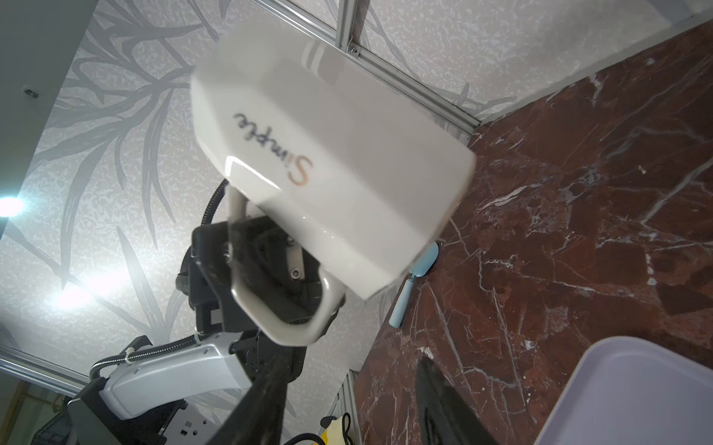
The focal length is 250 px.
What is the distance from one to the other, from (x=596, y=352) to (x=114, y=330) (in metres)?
0.946

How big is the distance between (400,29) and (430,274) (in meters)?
0.487

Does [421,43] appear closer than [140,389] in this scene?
No

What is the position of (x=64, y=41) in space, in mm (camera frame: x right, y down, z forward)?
(-649, -396, 576)

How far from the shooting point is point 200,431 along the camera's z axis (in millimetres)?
354

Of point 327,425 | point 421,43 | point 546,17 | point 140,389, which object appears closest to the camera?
point 140,389

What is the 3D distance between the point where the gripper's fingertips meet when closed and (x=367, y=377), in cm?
59.5

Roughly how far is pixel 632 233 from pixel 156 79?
89.4 cm

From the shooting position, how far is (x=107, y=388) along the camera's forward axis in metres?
0.283

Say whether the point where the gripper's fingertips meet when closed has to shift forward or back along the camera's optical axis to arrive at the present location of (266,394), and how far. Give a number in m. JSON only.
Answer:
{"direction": "back", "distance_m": 0.022}

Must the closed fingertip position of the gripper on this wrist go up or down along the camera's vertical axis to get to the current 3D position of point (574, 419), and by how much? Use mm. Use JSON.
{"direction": "down", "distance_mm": 107}

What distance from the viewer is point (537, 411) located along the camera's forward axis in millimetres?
248

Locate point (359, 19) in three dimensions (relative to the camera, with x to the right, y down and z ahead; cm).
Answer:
(2.7, -42.1, 54.7)

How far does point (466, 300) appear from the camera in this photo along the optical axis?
40.6cm

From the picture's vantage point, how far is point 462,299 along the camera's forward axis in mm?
416

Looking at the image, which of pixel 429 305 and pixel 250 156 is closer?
pixel 250 156

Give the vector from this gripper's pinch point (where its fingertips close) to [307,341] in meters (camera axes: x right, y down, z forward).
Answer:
(-0.017, -0.002, 0.017)

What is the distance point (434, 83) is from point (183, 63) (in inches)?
24.32

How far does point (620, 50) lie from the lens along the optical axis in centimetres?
35.0

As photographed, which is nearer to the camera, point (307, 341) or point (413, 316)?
point (307, 341)

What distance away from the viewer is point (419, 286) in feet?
1.855

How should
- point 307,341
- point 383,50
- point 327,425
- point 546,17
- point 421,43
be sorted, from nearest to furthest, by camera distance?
point 307,341 < point 546,17 < point 421,43 < point 383,50 < point 327,425

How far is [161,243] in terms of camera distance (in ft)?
2.122

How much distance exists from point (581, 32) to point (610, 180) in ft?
0.773

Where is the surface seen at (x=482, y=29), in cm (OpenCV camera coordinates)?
(23.3, -31.6, 43.2)

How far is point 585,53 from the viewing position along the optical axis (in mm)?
383

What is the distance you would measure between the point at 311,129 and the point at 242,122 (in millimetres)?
22
